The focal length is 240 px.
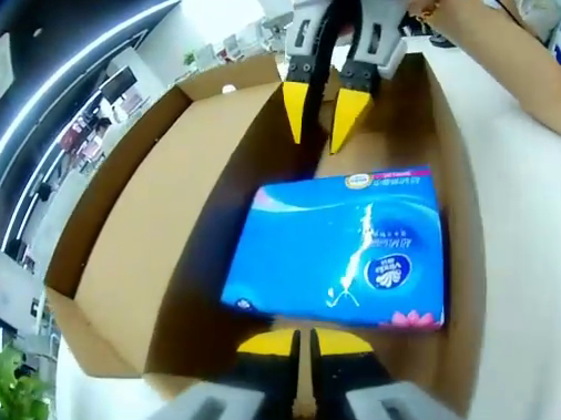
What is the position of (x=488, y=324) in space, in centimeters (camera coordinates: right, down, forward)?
(13.3, 7.2, 9.1)

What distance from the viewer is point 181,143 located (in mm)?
222

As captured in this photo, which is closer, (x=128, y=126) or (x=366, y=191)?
(x=366, y=191)

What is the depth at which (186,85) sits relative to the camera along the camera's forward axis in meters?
0.267

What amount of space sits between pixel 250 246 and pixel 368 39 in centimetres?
16.5

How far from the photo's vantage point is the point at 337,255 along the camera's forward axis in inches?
4.80

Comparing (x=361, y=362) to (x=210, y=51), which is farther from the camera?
(x=210, y=51)

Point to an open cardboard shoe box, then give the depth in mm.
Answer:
(151, 235), 156 mm

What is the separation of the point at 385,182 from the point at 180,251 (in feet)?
0.441

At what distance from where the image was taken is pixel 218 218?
0.160 meters

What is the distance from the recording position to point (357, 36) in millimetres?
122

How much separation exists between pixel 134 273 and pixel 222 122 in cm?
15.6

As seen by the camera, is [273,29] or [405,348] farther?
[273,29]

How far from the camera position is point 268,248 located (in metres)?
0.146

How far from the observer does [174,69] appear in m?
4.304

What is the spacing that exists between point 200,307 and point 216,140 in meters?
0.139

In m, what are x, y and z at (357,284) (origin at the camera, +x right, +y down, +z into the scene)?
(0.038, 0.037, 0.108)

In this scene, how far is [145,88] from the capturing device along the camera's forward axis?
423.2 cm
